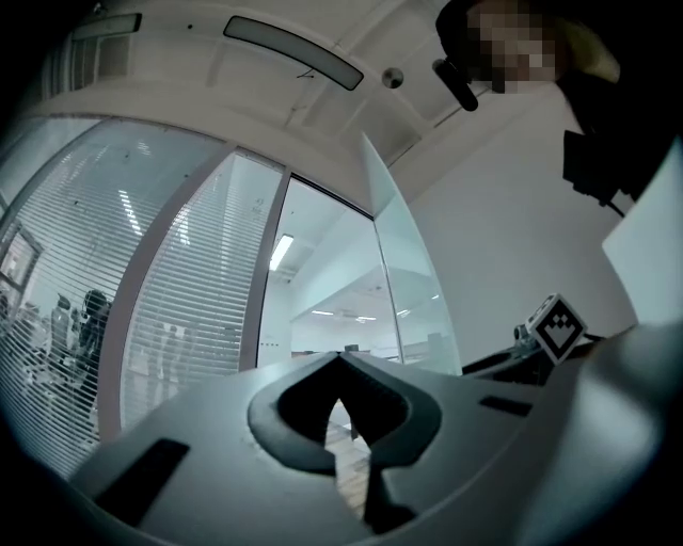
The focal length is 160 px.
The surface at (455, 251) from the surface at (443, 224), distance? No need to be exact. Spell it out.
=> Two hundred eighty-one millimetres.
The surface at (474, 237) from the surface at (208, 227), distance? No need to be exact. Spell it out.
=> One thousand six hundred forty-seven millimetres.
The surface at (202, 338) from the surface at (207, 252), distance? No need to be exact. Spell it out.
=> Three hundred thirty-one millimetres.
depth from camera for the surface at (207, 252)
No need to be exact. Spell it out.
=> Five hundred thirty millimetres.
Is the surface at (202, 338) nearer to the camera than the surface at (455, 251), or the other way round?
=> The surface at (202, 338).
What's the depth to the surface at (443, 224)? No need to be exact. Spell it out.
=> One thousand two hundred forty-four millimetres.
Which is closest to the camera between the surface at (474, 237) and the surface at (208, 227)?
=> The surface at (208, 227).
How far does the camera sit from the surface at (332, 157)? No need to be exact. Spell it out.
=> One thousand six hundred twenty-three millimetres.
